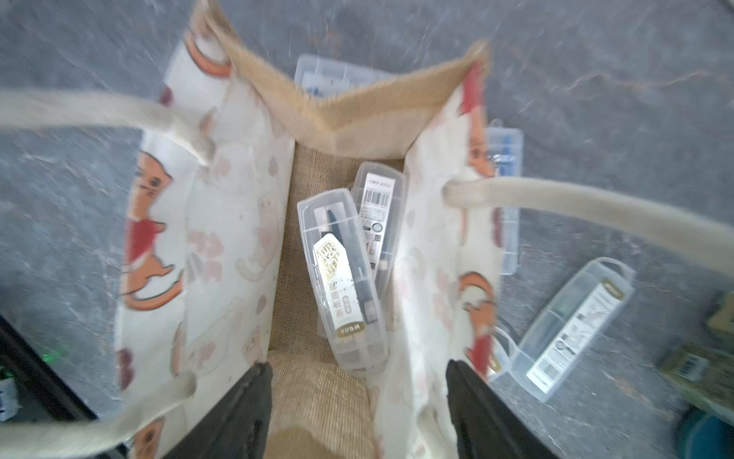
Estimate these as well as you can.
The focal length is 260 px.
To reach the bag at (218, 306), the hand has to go left.
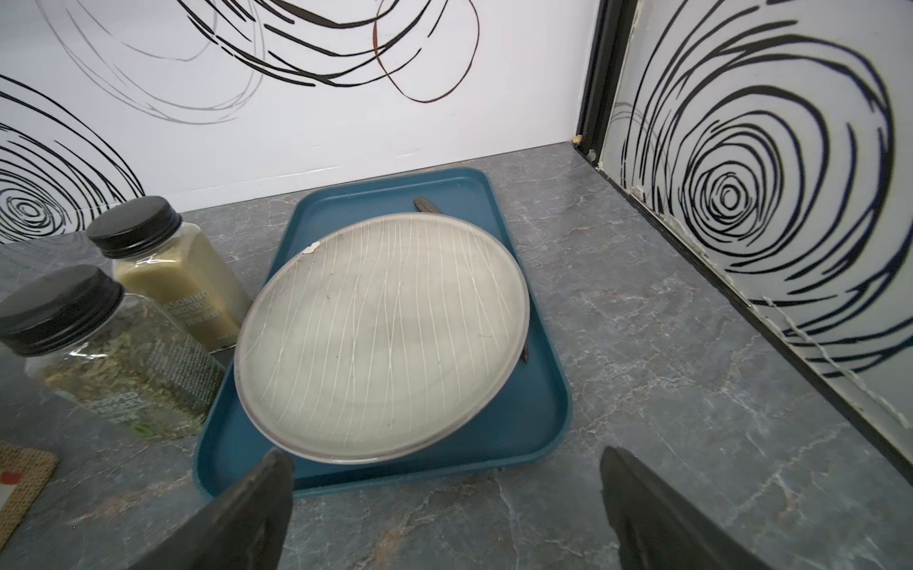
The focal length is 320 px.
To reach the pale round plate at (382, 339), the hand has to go left.
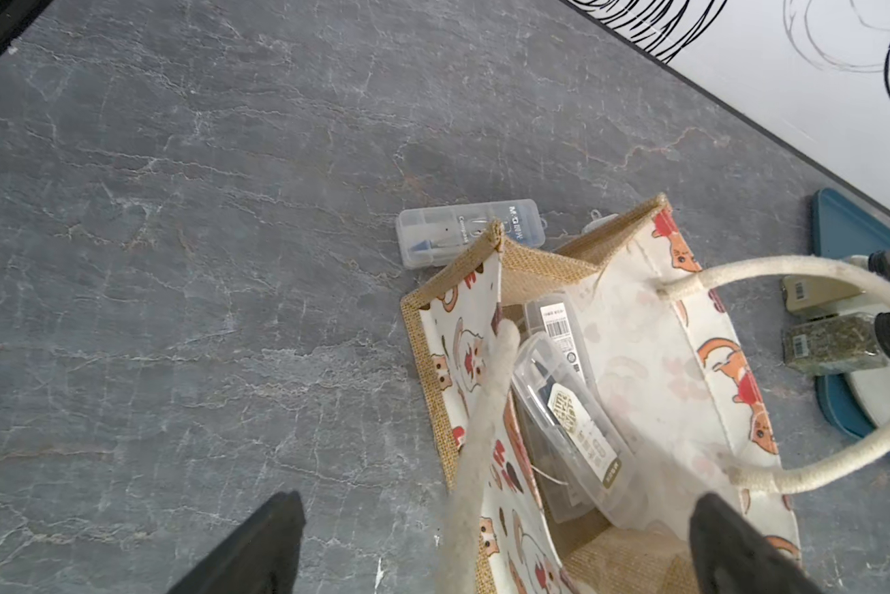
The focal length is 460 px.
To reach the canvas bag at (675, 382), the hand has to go right.
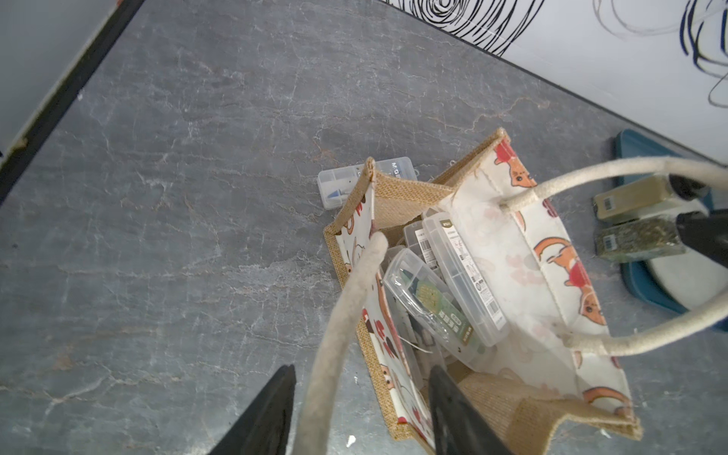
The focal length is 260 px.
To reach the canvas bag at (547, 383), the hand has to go right.
